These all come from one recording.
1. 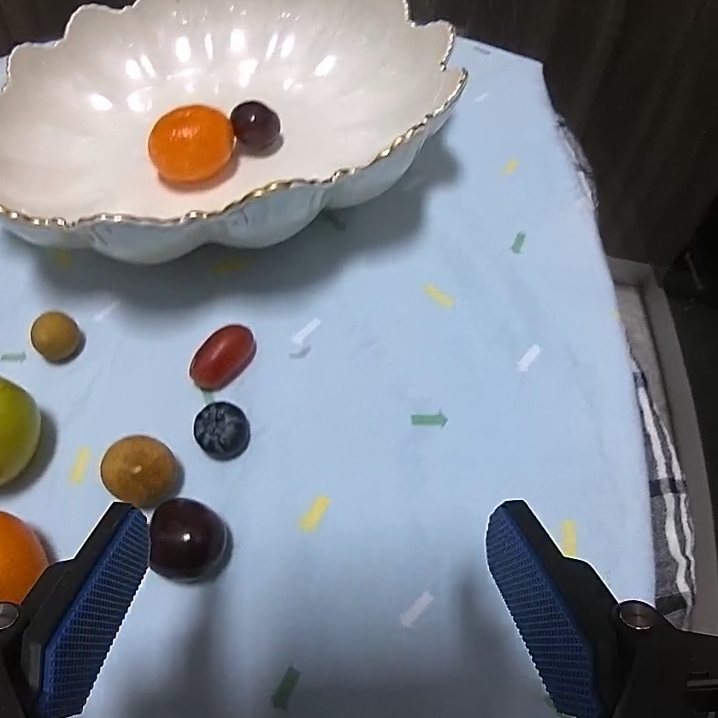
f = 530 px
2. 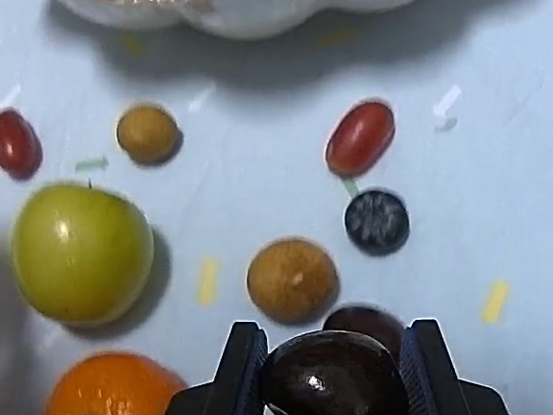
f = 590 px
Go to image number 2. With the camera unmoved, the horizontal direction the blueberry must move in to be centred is left.
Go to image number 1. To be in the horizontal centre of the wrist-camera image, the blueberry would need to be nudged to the right.
